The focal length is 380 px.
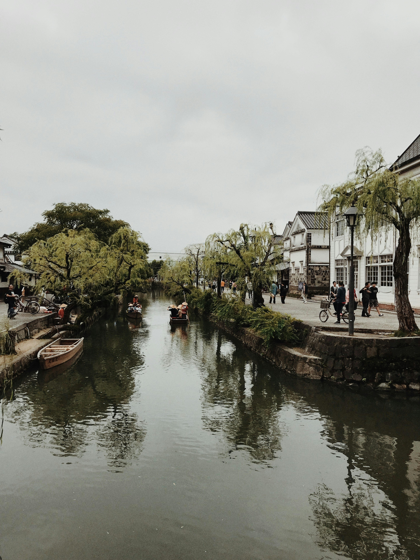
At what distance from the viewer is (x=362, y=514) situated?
618 cm

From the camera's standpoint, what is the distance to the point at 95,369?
15945mm

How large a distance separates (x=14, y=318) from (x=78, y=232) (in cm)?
1196

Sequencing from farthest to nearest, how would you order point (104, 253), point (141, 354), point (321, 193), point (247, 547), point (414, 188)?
1. point (104, 253)
2. point (141, 354)
3. point (321, 193)
4. point (414, 188)
5. point (247, 547)

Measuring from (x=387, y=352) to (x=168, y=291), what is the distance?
49426mm

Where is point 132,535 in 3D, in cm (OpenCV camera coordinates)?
(-113, 375, 559)

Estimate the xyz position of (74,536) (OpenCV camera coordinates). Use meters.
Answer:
(-1.97, 3.73, 5.55)

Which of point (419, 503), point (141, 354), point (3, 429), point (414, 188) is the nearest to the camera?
point (419, 503)

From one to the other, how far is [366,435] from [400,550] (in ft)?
13.7

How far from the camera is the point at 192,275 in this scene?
43344 millimetres

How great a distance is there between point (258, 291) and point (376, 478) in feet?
52.7

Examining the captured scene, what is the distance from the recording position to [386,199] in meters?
12.7

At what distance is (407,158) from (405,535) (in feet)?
66.9

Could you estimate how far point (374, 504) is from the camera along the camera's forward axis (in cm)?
647

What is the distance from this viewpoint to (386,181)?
1273 centimetres

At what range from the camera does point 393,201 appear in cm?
1270

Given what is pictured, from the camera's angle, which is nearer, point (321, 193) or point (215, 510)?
point (215, 510)

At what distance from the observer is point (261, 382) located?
14242 millimetres

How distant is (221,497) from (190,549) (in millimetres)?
1361

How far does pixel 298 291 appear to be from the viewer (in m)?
39.4

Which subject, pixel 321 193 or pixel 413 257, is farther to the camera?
pixel 413 257

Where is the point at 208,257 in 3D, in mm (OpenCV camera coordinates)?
(-137, -1711, 28891)

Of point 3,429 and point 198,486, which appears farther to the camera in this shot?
point 3,429
